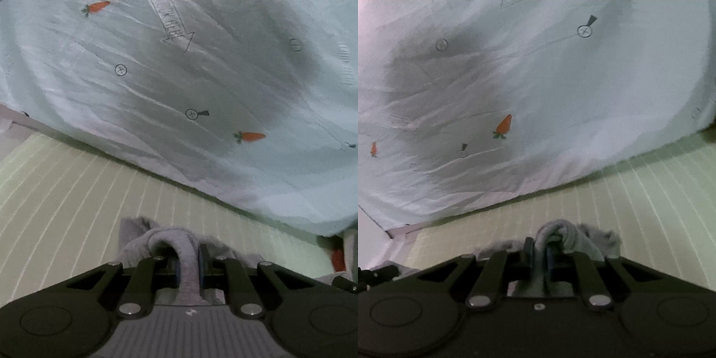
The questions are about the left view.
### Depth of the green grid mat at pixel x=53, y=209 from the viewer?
13 in

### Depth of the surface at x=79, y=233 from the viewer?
12 in

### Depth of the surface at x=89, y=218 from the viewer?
14 in

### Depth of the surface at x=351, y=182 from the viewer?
18 in

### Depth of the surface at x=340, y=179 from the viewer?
18 in

